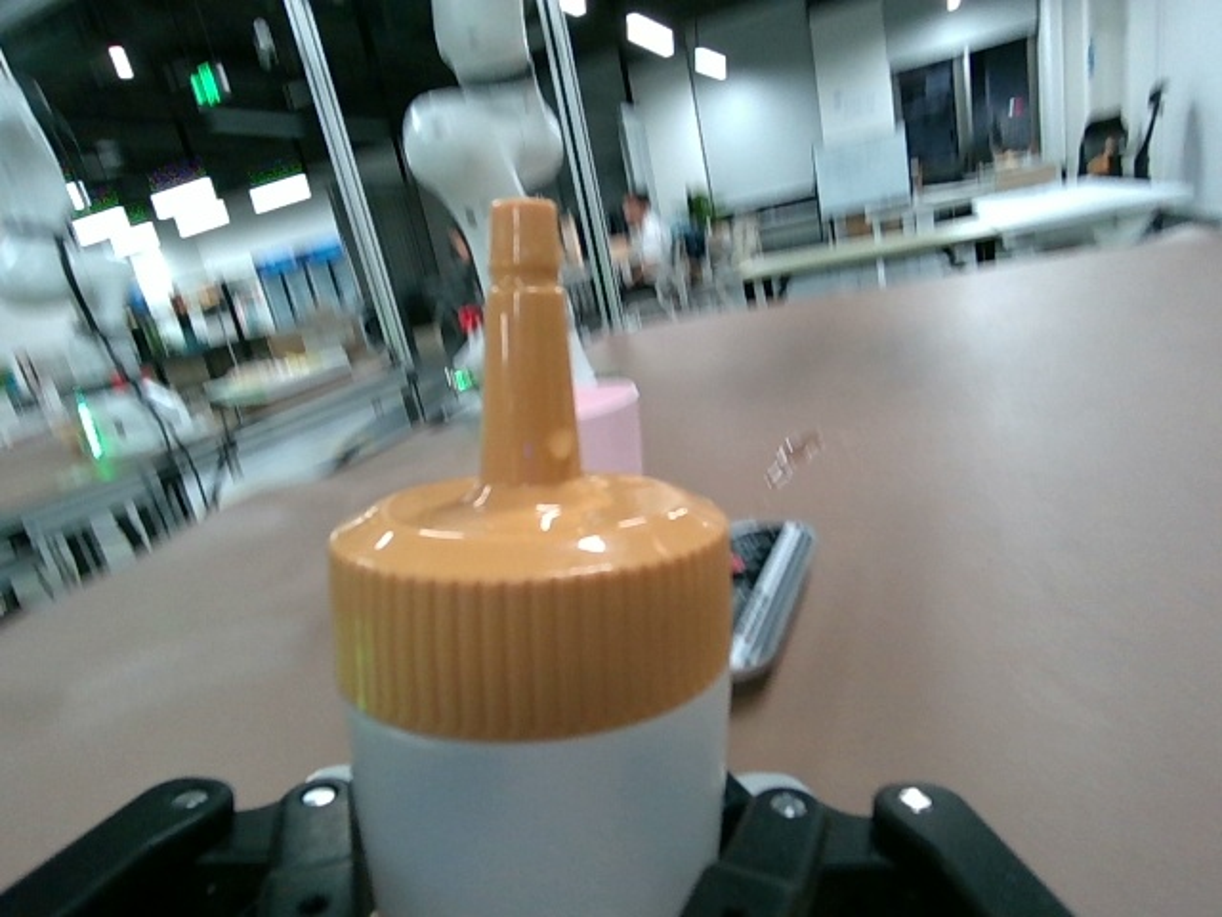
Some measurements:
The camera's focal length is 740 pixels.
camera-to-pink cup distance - 0.356 m
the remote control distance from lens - 0.388 m
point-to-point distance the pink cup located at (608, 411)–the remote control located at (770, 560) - 0.118 m
